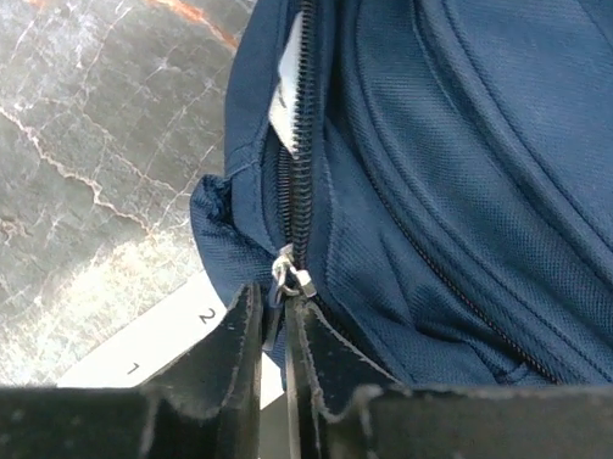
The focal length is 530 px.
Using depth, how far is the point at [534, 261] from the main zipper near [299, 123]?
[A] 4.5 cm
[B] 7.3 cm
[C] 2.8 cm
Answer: [B] 7.3 cm
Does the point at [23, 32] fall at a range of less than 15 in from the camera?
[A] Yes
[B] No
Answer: [A] Yes
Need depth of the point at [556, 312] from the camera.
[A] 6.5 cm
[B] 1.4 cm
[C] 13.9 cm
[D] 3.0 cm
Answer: [C] 13.9 cm
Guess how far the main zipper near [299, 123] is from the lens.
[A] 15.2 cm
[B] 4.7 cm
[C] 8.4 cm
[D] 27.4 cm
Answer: [A] 15.2 cm
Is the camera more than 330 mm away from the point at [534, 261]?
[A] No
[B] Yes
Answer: [A] No
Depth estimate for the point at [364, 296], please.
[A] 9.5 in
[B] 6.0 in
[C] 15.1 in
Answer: [B] 6.0 in
